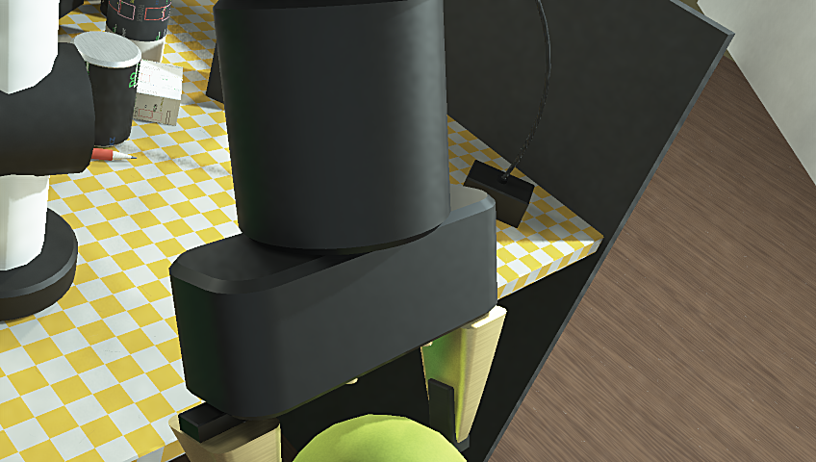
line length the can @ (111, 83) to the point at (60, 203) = 142 millimetres
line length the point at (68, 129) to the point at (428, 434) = 479 millimetres
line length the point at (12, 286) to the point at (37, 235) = 49 millimetres
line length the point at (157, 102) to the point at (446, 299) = 820 millimetres
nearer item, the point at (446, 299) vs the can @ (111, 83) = the point at (446, 299)
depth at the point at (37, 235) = 743 millimetres
